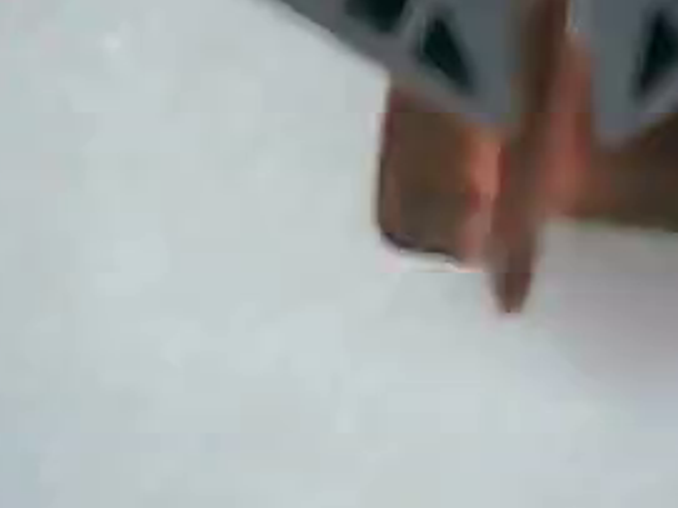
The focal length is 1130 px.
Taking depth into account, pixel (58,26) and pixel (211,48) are 2.2 centimetres apart.
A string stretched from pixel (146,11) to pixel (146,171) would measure 2.2 centimetres.
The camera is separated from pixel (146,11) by 16.1 centimetres.
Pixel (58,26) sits 15.8 centimetres from the camera.
